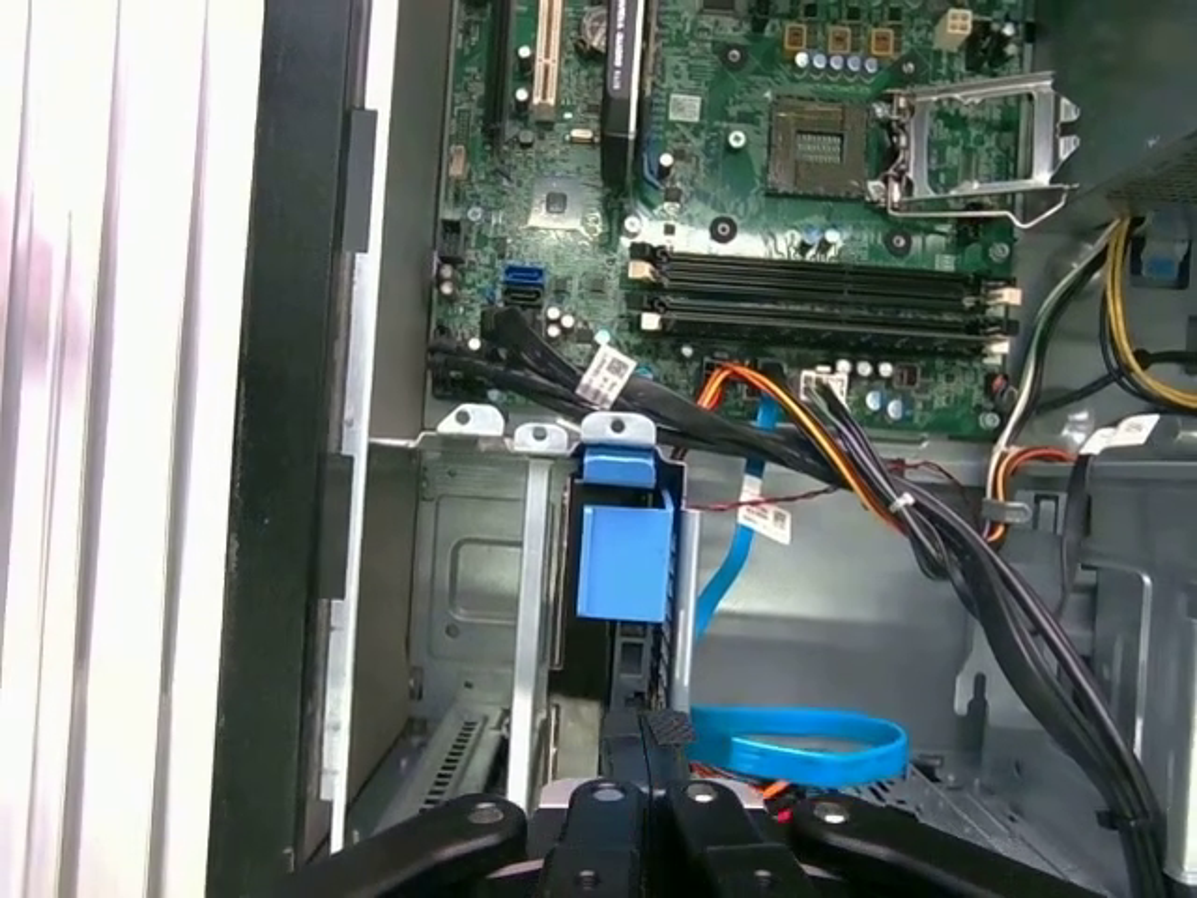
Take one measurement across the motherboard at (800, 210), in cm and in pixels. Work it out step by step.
True span ≈ 24.1 cm
Endpoints: (443, 193), (1010, 221)
Span in the image = √((1010 - 443)² + (221 - 193)²) = 568 px
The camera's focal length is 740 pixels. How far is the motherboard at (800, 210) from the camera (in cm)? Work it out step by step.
Depth = focal length · true span / span in the image = 740 · 24.1 / 568 = 31.4 cm
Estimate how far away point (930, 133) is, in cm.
31.3
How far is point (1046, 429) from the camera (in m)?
0.320
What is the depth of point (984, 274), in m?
0.304
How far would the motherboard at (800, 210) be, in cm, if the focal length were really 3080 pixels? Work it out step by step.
Depth = focal length · true span / span in the image = 3080 · 24.1 / 568 = 130.7 cm
